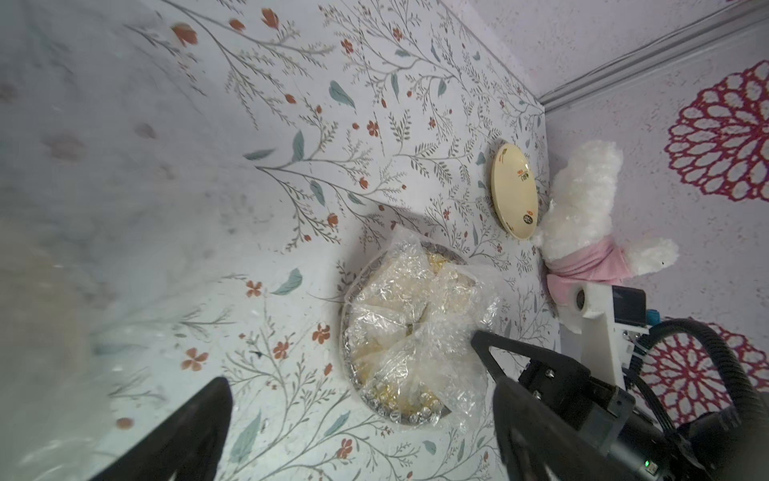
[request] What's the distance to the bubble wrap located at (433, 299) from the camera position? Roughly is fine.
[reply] Around 24 centimeters
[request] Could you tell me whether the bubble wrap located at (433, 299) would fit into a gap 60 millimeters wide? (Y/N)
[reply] N
